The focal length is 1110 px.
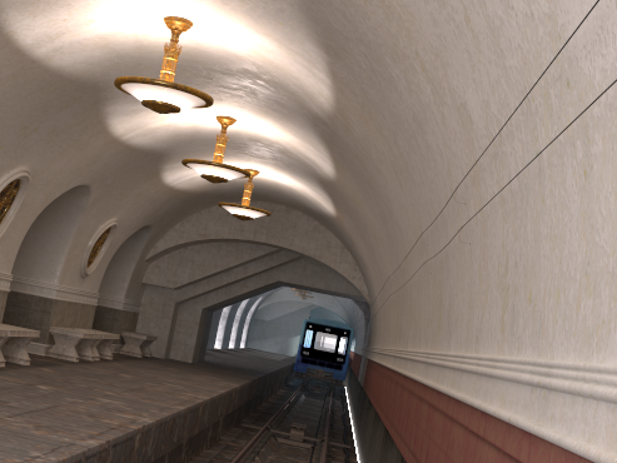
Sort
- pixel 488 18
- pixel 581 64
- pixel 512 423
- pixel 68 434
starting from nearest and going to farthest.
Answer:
pixel 581 64, pixel 512 423, pixel 488 18, pixel 68 434

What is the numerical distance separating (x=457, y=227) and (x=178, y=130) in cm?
1026

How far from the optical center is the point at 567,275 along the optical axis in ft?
12.3

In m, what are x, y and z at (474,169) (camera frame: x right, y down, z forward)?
(0.88, -0.33, 5.99)

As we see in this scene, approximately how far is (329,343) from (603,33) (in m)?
44.0

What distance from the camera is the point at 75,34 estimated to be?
1130 centimetres

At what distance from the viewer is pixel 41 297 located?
18.6 m

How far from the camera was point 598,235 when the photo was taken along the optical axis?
131 inches

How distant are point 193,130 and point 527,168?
502 inches

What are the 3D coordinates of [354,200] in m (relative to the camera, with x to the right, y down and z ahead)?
(0.66, -0.45, 16.21)

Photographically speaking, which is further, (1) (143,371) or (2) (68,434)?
(1) (143,371)

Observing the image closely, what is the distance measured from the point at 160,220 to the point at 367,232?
7597 millimetres

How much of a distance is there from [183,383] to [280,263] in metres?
8.47

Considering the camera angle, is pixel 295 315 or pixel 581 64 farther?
pixel 295 315

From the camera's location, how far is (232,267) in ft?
86.2

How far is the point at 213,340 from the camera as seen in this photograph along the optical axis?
4415cm

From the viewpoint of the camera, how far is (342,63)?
9.30 metres

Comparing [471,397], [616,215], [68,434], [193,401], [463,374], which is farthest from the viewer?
[193,401]

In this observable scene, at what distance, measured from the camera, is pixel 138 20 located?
11.1 meters

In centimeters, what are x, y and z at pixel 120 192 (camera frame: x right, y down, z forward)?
(-329, -69, 1923)

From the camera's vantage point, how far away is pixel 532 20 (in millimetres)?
3965

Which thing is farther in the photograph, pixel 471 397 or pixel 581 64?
pixel 471 397

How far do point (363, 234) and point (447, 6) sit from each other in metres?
13.1
